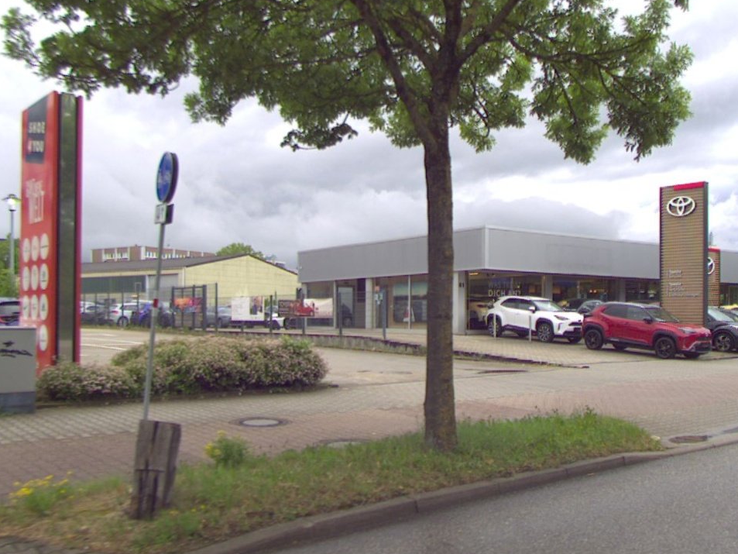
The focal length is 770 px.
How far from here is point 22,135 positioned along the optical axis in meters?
12.3

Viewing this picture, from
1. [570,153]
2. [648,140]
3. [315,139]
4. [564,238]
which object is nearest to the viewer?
[315,139]

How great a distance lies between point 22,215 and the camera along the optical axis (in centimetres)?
1226

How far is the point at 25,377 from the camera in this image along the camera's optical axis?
32.9ft

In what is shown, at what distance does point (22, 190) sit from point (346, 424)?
22.0 feet

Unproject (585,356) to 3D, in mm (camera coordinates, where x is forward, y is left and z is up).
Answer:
(21620, -6111, -2160)

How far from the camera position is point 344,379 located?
49.2ft

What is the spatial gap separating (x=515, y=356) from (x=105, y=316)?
33774 millimetres

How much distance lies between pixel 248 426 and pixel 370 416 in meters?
1.90

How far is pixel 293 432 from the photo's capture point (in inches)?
350

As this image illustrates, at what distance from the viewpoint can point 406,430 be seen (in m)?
9.15

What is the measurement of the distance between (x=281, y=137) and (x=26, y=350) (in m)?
4.44

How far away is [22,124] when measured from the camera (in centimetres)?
1230

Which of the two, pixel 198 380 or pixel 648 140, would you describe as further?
pixel 198 380

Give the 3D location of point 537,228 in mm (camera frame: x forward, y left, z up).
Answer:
(29991, -6536, 1792)

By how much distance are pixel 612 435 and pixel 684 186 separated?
1992 cm

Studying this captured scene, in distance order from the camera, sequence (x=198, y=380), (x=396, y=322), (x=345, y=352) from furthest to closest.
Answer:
(x=396, y=322), (x=345, y=352), (x=198, y=380)

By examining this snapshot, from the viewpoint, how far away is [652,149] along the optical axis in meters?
9.14

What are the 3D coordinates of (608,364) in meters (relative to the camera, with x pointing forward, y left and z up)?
(19.20, -6.00, -2.13)

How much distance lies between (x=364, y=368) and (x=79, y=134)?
28.7 ft

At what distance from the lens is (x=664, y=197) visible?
2643 cm

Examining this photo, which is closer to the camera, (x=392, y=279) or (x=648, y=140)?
(x=648, y=140)

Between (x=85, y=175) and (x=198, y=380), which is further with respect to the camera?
(x=198, y=380)
